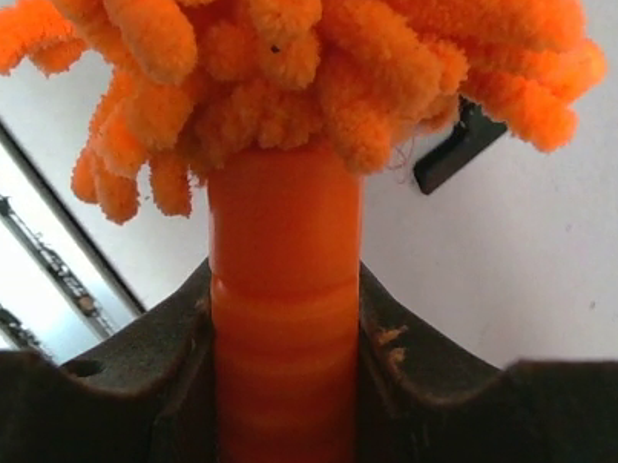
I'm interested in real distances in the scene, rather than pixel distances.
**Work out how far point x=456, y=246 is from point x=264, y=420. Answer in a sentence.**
The straight-line distance between point x=456, y=246 and point x=264, y=420 is 11.6 inches.

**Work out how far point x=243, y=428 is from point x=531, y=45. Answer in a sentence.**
The straight-line distance between point x=243, y=428 and point x=531, y=45 is 2.8 inches.

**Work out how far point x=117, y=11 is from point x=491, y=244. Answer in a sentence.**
The straight-line distance between point x=117, y=11 and point x=491, y=244 is 13.8 inches.

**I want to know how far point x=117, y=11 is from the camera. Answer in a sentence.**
The estimated depth of point x=117, y=11 from the camera is 2.7 inches.

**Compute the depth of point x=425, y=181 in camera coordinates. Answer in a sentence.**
From the lens, point x=425, y=181 is about 13.4 inches away.

